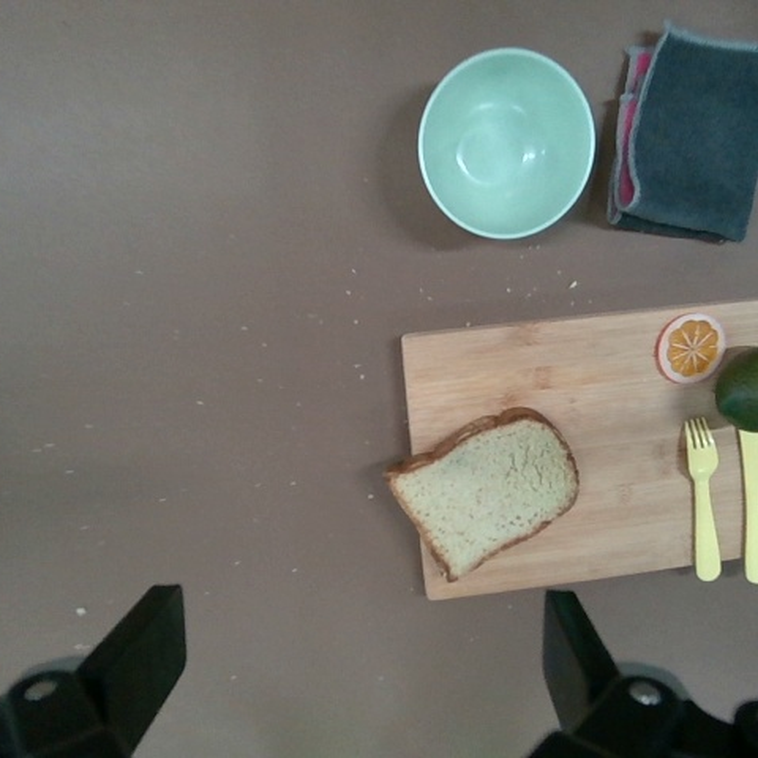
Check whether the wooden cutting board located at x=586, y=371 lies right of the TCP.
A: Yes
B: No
A: Yes
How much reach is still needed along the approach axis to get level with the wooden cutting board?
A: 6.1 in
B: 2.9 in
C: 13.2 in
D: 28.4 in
C: 13.2 in
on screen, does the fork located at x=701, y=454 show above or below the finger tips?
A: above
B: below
A: above
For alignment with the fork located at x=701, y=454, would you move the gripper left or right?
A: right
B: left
A: right
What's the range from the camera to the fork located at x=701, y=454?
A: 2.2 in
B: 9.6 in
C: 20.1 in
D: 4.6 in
C: 20.1 in
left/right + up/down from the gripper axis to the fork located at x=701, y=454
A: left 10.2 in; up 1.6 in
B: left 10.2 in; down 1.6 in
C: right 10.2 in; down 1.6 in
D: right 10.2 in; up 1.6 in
C: right 10.2 in; down 1.6 in
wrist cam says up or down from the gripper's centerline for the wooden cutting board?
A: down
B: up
B: up
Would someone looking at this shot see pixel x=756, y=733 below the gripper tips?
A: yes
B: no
A: yes
